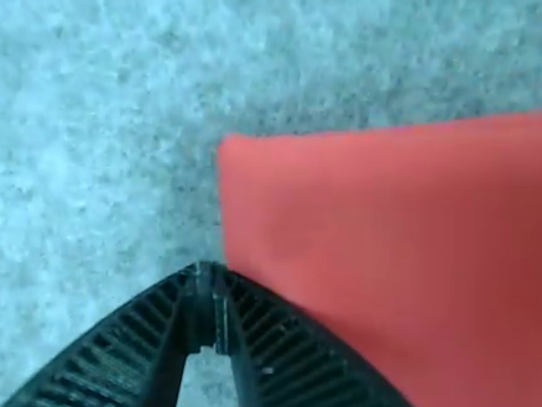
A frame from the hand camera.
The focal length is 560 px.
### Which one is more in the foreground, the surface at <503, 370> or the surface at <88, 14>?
surface at <88, 14>

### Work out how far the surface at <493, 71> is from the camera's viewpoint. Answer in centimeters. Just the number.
11.0

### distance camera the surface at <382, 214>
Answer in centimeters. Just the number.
11.3

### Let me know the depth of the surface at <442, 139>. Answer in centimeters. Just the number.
10.8

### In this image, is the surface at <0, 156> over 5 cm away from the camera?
Yes.

